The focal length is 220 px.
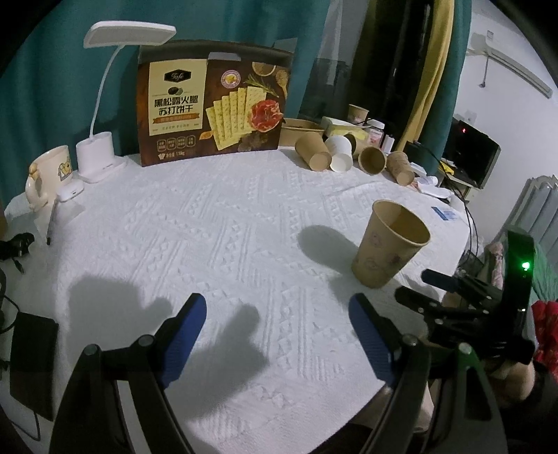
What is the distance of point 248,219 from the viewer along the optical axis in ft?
0.95

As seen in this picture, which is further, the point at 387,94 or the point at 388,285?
the point at 387,94

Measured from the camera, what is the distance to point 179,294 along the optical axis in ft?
0.61

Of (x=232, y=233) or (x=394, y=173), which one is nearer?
(x=232, y=233)

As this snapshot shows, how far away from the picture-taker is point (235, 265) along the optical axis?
22.7cm

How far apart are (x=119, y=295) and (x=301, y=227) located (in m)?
0.24

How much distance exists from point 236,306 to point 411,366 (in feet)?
0.53

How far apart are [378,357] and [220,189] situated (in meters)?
0.32

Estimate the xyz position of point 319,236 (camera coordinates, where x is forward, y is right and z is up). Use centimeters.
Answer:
(28.8, 5.8, 0.3)

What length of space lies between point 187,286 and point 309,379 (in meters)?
0.14

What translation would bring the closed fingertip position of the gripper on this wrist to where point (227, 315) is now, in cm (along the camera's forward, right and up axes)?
(5.2, -4.4, -3.5)

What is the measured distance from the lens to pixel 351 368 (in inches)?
6.23

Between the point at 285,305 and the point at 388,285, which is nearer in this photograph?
the point at 285,305

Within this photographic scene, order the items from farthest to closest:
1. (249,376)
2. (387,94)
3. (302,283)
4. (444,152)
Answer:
(444,152), (387,94), (302,283), (249,376)

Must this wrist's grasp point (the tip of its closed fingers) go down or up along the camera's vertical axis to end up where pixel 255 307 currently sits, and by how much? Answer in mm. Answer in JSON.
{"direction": "down", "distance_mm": 30}

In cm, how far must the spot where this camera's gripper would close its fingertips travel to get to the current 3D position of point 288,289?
8.8

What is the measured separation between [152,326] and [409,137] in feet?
4.12

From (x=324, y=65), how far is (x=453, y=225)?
1328mm

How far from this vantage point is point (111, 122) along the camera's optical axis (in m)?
0.34

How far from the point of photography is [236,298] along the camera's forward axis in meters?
0.20

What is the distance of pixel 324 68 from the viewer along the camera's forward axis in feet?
3.58

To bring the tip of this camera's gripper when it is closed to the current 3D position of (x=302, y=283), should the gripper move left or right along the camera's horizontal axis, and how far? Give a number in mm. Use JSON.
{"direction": "right", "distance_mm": 29}

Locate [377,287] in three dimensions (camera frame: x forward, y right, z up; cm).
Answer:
(23.3, 12.1, -6.0)

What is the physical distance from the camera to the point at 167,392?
0.12 metres

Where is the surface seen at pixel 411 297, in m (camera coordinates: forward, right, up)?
(0.177, 0.135, -0.059)

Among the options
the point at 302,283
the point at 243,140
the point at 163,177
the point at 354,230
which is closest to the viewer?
the point at 302,283

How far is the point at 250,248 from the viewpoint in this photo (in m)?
0.25
